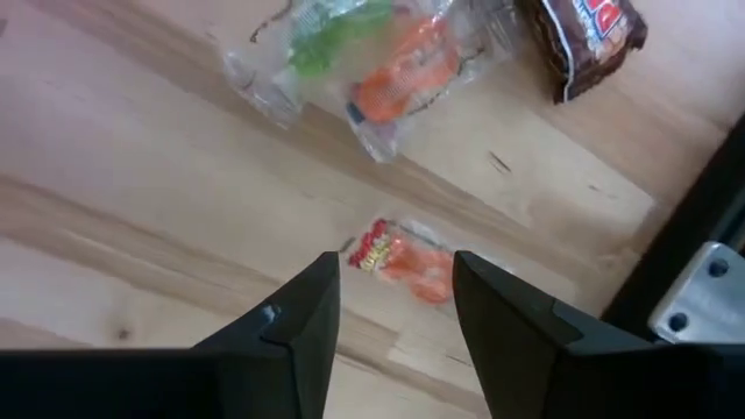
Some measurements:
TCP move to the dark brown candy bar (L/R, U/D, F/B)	Right: 6.8 centimeters; up: 6.8 centimeters; forward: 5.3 centimeters
